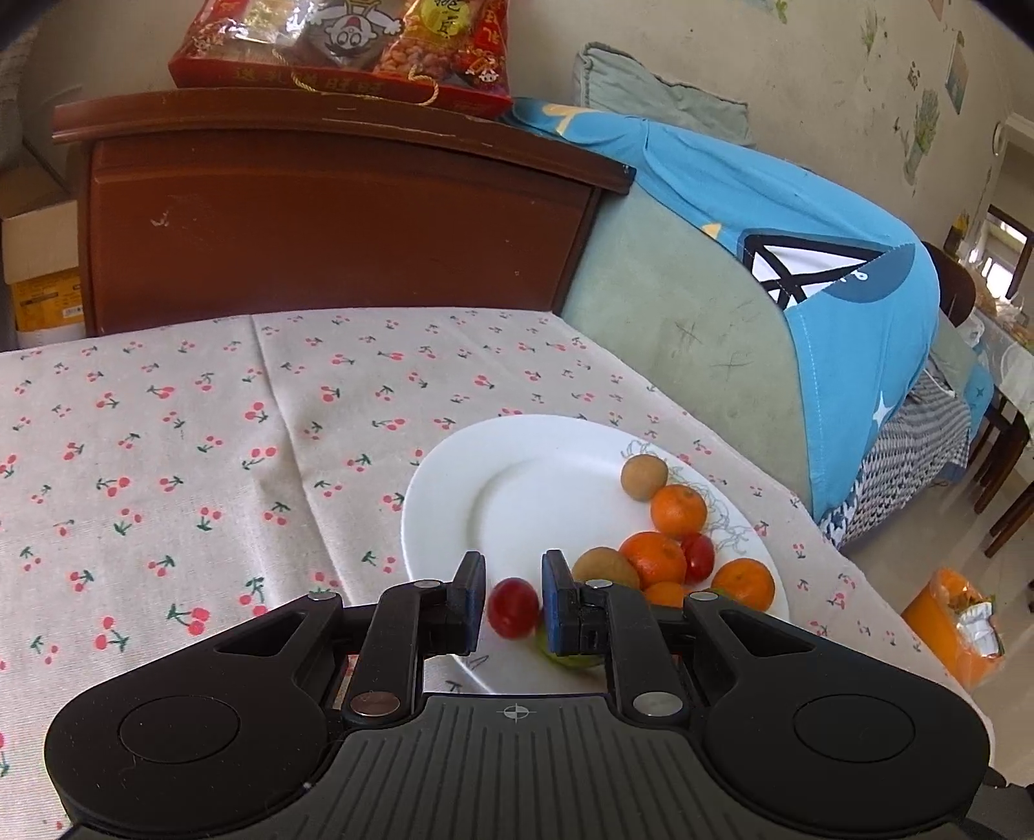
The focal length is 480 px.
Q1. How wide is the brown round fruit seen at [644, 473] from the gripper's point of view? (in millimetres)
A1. about 26 millimetres

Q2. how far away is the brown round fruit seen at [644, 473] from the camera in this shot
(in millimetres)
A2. about 257 millimetres

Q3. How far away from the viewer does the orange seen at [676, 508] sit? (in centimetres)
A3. about 24.0 centimetres

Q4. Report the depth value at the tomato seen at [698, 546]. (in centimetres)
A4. about 22.6 centimetres

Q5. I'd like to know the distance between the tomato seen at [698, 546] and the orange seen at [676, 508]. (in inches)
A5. about 0.9 inches

